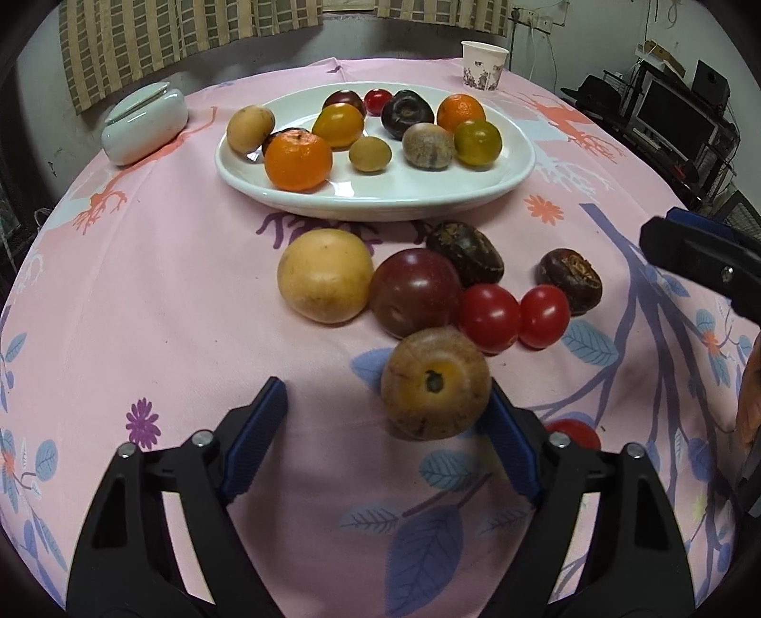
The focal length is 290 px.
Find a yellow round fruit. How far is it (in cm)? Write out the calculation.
Pixel: (326, 266)
Edges: (315, 321), (333, 228)
Span in pixels = √((333 - 315)² + (321 - 228)²) = 95 px
Real span ≈ 4.2 cm
Depth = focal length × real span / span in pixels = 290 × 4.2 / 95 = 12.8 cm
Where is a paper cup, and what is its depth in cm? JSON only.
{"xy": [474, 59], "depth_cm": 30.1}
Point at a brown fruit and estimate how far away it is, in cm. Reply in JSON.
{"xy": [252, 123], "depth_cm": 17.3}
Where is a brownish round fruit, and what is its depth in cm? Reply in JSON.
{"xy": [434, 378], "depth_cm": 9.3}
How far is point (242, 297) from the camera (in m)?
0.143
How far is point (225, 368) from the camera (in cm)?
12.2
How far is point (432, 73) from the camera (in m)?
0.388
